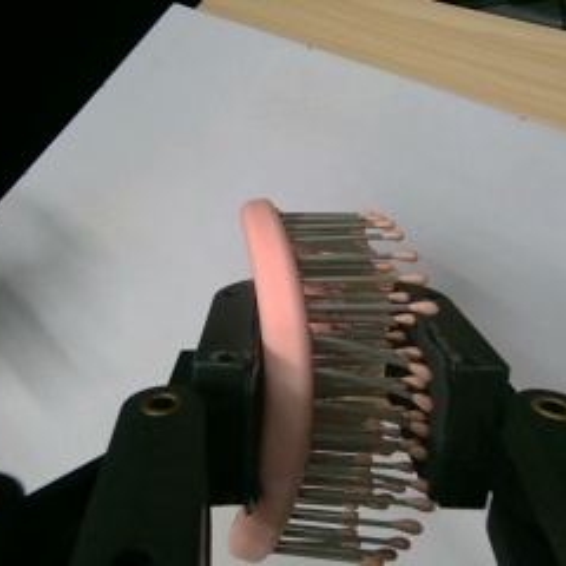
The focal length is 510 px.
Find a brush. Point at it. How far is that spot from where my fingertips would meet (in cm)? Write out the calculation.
Where the fingertips would meet: at (315, 312), depth ≈ 11.2 cm
Brush: at (347, 404), depth ≈ 8.7 cm
Ahead = object depth - fingertip depth = 8.7 - 11.2 = -2.5 cm
Right of the fingertips ≈ 0.4 cm
Down from the fingertips ≈ 1.4 cm
Straight-line distance = √(ahead² + right² + down²) = √((-2.5)² + 0.4² + 1.4²) = 2.9 cm
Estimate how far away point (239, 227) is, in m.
0.401
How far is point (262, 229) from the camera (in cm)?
9.3
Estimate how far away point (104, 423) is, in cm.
37.4
